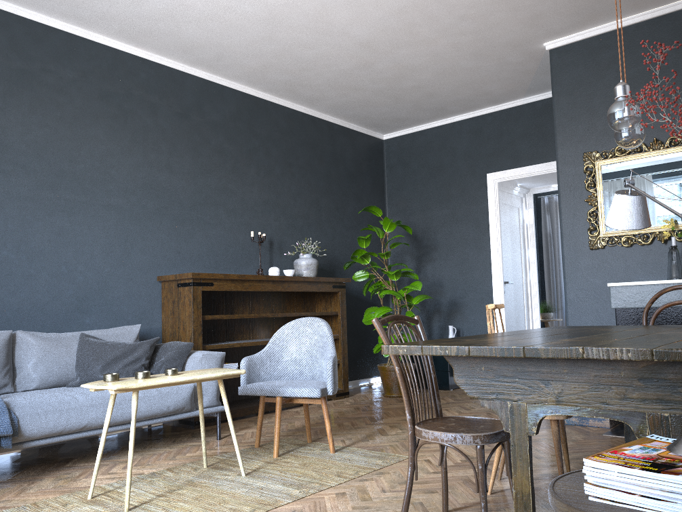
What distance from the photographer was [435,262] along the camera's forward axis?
6.91 metres

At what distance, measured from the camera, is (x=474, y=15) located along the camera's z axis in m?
4.50

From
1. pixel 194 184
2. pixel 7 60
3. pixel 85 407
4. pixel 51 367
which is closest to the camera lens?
pixel 85 407

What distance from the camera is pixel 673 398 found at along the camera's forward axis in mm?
1555

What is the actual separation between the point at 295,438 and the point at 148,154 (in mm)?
2537

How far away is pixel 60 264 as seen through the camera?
423cm

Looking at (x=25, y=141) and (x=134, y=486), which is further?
(x=25, y=141)

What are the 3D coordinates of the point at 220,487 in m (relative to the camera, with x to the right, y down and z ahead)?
(-0.59, 1.13, 2.92)

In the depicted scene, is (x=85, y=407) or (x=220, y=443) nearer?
(x=85, y=407)

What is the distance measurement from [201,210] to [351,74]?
184cm

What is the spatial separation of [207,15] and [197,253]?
1905 mm

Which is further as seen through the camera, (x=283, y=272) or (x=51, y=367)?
(x=283, y=272)

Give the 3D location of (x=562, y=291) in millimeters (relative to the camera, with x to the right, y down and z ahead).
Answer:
(3878, 618, 10525)

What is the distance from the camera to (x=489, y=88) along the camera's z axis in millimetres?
5986

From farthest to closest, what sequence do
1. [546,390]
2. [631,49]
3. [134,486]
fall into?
[631,49] → [134,486] → [546,390]

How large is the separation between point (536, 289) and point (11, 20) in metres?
5.80

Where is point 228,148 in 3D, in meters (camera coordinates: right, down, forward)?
(-1.03, -0.98, 5.52)

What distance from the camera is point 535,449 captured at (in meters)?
3.48

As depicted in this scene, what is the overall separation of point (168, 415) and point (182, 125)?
2.54 metres

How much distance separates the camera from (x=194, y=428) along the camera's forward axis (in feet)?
14.6

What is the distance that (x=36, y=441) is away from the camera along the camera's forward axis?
10.2 ft

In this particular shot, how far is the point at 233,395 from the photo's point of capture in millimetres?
5259

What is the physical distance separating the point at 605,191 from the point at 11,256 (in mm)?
4302
